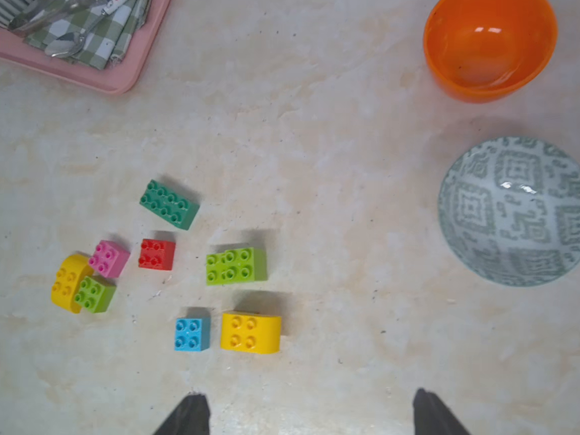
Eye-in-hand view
Prompt: To centre the orange bowl at (491,24) in the next shot, should the wrist yaw left or right?
Response: right

Prompt: If this photo were cut into a left photo and a right photo, which one, left or right, would the orange bowl at (491,24) mostly fit into?
Response: right

